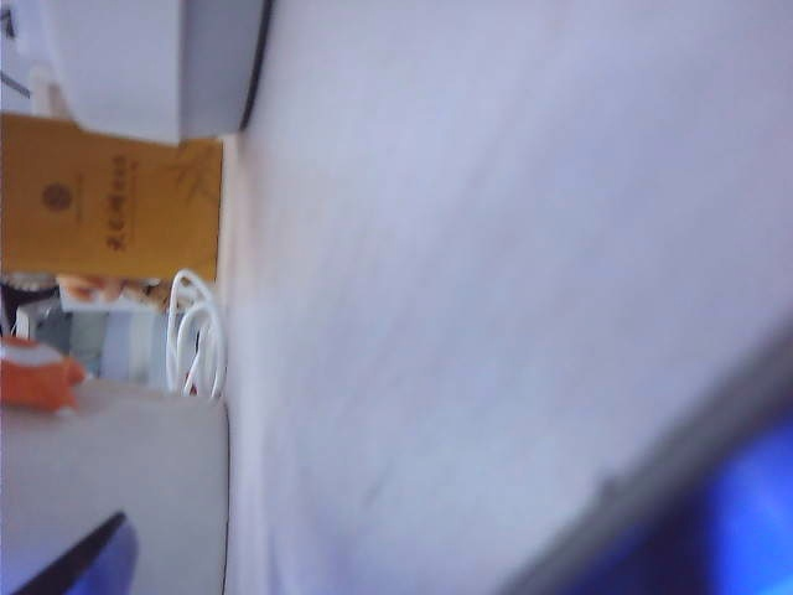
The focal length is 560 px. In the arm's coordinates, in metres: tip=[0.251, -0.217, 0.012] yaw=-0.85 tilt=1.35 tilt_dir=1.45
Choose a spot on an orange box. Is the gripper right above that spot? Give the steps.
Orange box: pixel (113, 196)
Spot straight below the gripper: (350, 515)
Offset right in the picture ~ -0.217 m
Offset up in the picture ~ 0.140 m
Picture right, in the arm's axes = (cos(yaw), sin(yaw)) = (cos(-0.85), sin(-0.85)) = (0.660, -0.751)
Picture up, in the arm's axes = (-sin(yaw), cos(yaw)) = (0.751, 0.660)
Move = offset right * picture right + offset up * picture up = -0.217 * (0.660, -0.751) + 0.140 * (0.751, 0.660) = (-0.038, 0.255) m
Goal = tip + move = (0.251, -0.217) + (-0.038, 0.255) = (0.213, 0.038) m
Distance to move = sqrt((-0.038)**2 + 0.255**2) = 0.258 m
Lined up (within 0.02 m)? 0.258 >= 0.02, so no
